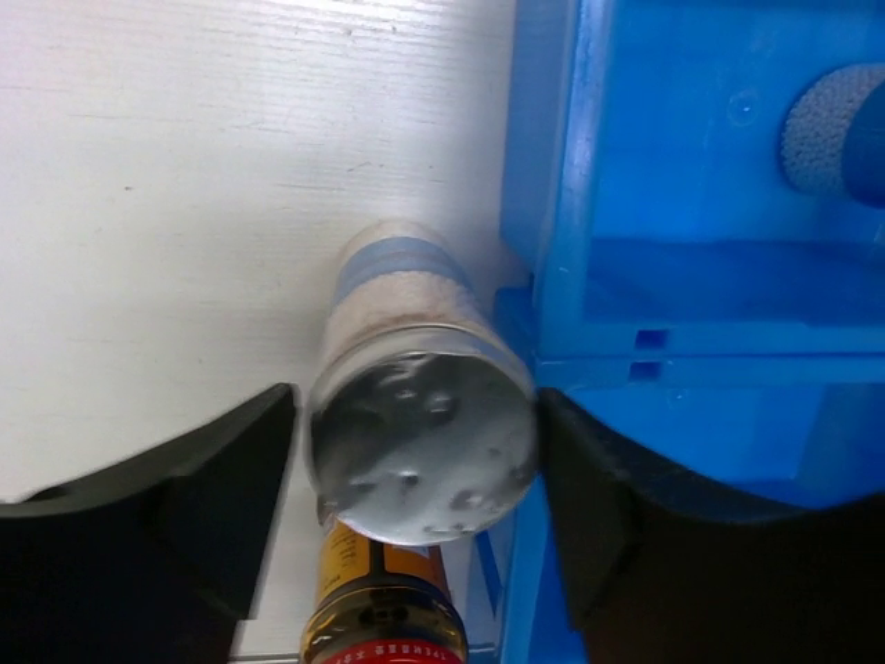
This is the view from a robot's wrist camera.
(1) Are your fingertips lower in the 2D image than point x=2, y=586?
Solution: No.
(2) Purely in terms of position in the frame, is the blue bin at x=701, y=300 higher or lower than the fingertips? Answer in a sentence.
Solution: The blue bin at x=701, y=300 is higher in the frame.
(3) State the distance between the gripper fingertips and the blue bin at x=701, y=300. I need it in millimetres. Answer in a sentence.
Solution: The gap from the gripper tips to the blue bin at x=701, y=300 is around 112 millimetres.
